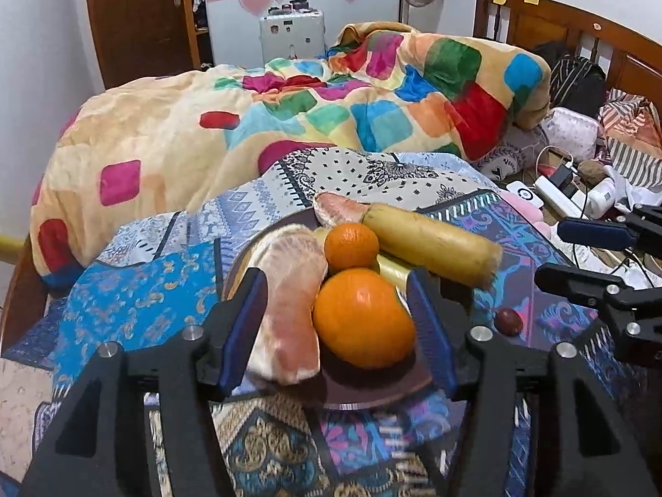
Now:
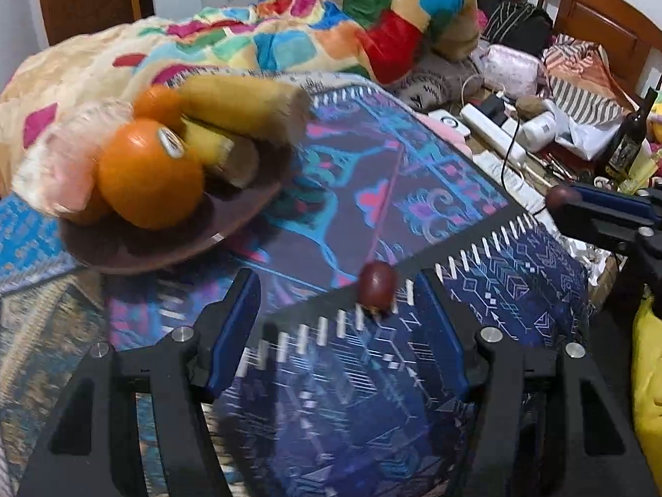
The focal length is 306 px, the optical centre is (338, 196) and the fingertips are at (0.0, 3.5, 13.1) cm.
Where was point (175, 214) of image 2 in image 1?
[398, 358]
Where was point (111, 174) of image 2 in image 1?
[347, 333]
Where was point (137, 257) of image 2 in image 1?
[346, 388]
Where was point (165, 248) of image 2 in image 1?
[375, 383]
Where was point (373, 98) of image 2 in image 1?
[499, 207]
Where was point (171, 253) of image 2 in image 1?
[385, 390]
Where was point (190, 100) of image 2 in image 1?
[380, 236]
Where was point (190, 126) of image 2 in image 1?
[379, 259]
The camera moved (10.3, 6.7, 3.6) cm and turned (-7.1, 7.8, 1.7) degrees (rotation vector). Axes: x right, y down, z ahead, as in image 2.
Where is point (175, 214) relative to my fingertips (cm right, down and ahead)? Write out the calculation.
Match in image 1: (398, 358)
Lens distortion: too large to triangulate
Estimated depth ≈ 14.6 cm
Right of the camera ≈ -8.7 cm
Down from the camera ≈ 1.0 cm
Offset = (right, down, depth) - fingertips = (-8.7, 1.0, 14.6) - (0.0, 3.5, 13.1) = (-8.7, -2.5, 1.5) cm
Between the fingers? no
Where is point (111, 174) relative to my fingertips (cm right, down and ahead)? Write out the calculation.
Match in image 1: (347, 333)
Lens distortion: too large to triangulate
Estimated depth ≈ 12.3 cm
Right of the camera ≈ -11.5 cm
Down from the camera ≈ -1.1 cm
Offset = (right, down, depth) - fingertips = (-11.5, -1.1, 12.3) - (0.0, 3.5, 13.1) = (-11.5, -4.6, -0.8) cm
Between the fingers? no
